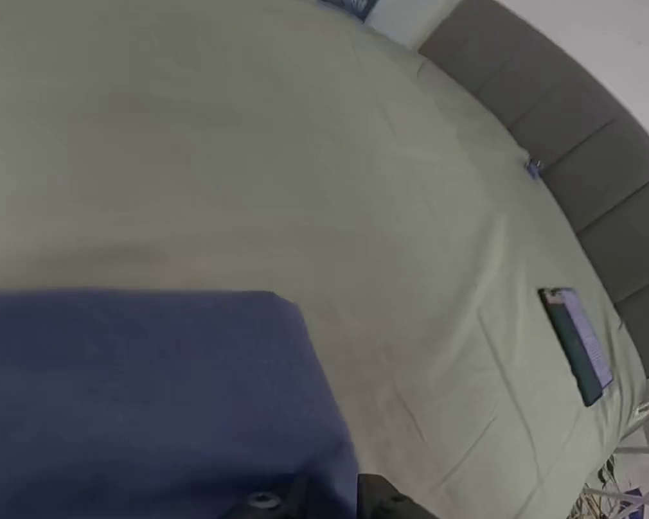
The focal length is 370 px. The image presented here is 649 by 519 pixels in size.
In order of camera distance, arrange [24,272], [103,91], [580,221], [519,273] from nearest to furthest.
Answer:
[24,272] → [103,91] → [519,273] → [580,221]

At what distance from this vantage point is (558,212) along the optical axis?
65.0 cm

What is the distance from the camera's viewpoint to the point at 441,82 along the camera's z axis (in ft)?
2.58

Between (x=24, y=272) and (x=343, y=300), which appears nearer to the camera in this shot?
(x=24, y=272)

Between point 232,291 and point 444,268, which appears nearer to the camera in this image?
point 232,291

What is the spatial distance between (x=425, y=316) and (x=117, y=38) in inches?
12.41

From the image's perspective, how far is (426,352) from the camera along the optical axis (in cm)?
21.6

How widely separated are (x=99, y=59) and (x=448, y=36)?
3.461 feet

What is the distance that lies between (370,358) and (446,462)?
0.08 m

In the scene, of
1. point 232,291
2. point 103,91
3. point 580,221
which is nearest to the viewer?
point 232,291

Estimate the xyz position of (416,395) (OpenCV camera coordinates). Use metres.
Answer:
(0.052, 0.075, 0.191)

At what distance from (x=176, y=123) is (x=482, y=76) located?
3.006ft

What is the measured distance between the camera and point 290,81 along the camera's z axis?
1.078 feet

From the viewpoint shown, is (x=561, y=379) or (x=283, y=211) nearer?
(x=283, y=211)

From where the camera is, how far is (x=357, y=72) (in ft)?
1.54

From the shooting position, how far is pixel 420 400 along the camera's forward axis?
0.19 metres

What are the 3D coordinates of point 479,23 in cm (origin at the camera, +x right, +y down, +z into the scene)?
(42.8, -70.1, 86.7)

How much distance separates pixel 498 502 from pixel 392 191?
9.94 inches

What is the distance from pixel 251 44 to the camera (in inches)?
13.43

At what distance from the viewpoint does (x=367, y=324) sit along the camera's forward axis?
0.658 ft

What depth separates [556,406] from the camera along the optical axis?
28.6 cm

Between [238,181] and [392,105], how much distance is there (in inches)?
13.10

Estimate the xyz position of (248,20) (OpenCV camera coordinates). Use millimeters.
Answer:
(-93, -298, 389)
